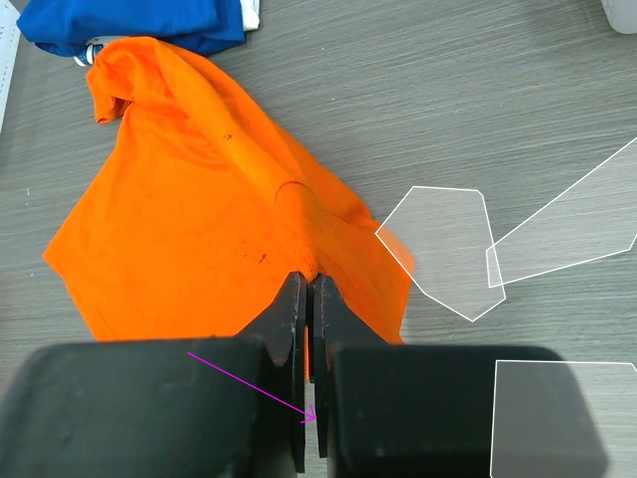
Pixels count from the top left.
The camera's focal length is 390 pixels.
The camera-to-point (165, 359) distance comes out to 3.4 cm.
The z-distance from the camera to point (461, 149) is 35.1 cm.
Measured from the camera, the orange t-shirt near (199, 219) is 42.5 cm away.
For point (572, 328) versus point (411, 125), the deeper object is point (411, 125).
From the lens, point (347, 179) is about 38.1 cm away.
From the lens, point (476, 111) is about 35.3 cm away.
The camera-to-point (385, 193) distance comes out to 36.6 cm.
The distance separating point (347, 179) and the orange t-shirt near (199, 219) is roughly 16.7 cm.
